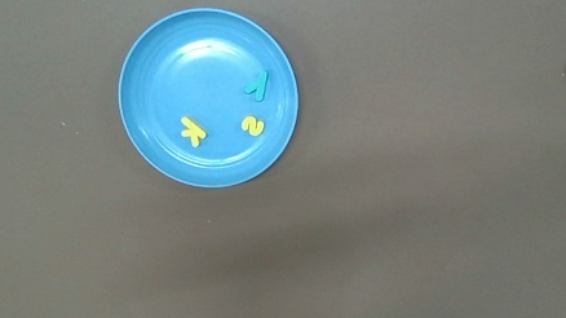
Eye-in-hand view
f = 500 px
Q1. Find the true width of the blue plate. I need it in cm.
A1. 19.6 cm.

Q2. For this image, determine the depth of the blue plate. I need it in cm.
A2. 56.3 cm.

